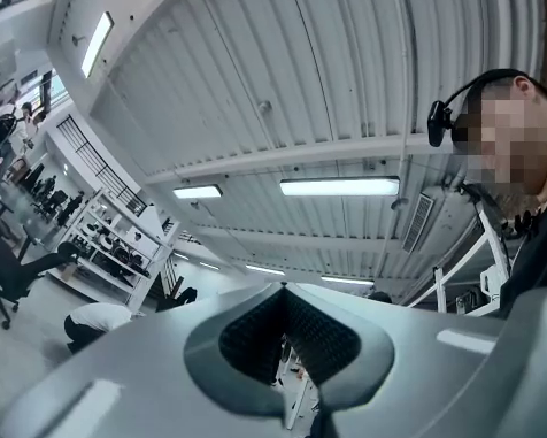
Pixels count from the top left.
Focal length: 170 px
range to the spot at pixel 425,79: 2.7 feet
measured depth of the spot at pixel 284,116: 5.1 feet
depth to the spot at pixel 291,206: 9.0 feet
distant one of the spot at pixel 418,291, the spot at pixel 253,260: The spot at pixel 253,260
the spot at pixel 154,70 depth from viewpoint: 4.6 feet
